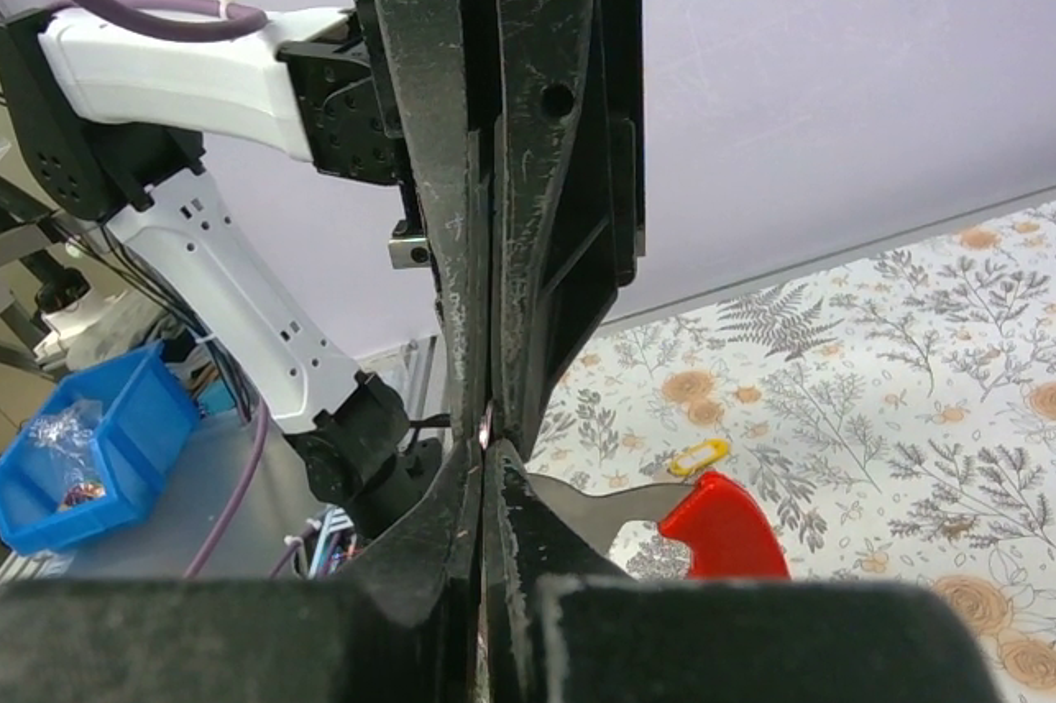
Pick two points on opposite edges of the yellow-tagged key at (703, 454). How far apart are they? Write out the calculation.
Real size ≈ 5.1 cm
Opposite edges: (671, 470), (728, 442)
Size in pixels = √((728 − 671)² + (470 − 442)²) = 64 px
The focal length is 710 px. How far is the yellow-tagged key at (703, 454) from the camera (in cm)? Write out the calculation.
Depth = focal length × real size / size in pixels = 710 × 5.1 / 64 = 56.6 cm
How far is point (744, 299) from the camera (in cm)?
70.6
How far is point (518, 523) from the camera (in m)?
0.096
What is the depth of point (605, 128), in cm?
18.4
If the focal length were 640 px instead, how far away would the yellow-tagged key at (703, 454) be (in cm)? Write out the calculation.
Depth = focal length × real size / size in pixels = 640 × 5.1 / 64 = 51.0 cm
